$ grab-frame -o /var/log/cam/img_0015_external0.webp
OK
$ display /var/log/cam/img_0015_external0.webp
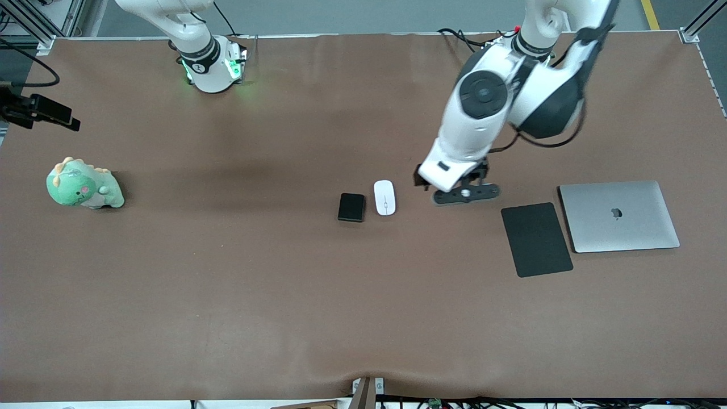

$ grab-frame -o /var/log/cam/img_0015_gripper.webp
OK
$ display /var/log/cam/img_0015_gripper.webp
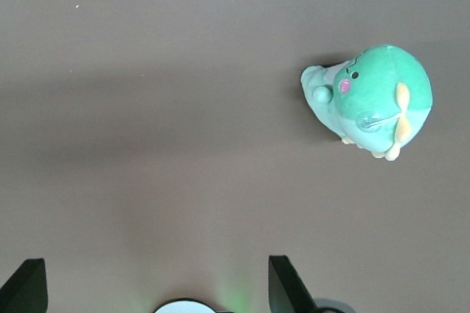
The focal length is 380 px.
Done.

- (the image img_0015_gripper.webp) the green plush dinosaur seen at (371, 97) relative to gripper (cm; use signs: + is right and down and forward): [21.8, -6.2, 25.2]
